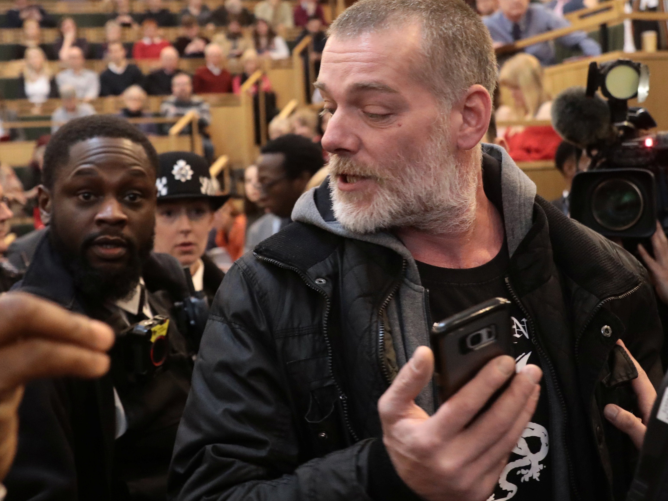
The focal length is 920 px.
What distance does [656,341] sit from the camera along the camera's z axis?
174 cm

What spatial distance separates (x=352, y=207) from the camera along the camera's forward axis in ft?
5.21

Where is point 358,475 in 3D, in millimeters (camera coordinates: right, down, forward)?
(35, 314, 1285)

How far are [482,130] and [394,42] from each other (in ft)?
0.80

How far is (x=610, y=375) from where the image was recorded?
1.56 meters

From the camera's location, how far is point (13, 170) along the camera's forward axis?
30.3 ft

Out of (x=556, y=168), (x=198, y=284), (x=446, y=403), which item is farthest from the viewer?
(x=556, y=168)

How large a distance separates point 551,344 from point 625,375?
14 centimetres

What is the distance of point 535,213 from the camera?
170cm

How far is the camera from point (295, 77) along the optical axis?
1151cm

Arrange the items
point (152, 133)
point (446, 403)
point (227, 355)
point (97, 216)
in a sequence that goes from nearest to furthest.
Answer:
point (446, 403) → point (227, 355) → point (97, 216) → point (152, 133)

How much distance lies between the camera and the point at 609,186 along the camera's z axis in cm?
231

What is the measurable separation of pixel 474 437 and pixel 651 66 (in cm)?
556

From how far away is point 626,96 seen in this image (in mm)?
2463

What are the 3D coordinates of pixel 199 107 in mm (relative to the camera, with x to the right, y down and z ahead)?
(-1499, -1590, 10318)

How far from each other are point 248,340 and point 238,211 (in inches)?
212

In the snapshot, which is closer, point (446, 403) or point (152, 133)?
point (446, 403)

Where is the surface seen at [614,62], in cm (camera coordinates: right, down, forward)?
(77, -52, 250)

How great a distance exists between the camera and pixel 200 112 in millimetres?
10262

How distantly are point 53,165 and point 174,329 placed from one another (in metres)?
0.57

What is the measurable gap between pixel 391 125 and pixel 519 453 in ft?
1.96

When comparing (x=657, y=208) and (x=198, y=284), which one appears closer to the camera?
(x=657, y=208)

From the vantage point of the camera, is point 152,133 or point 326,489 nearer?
point 326,489
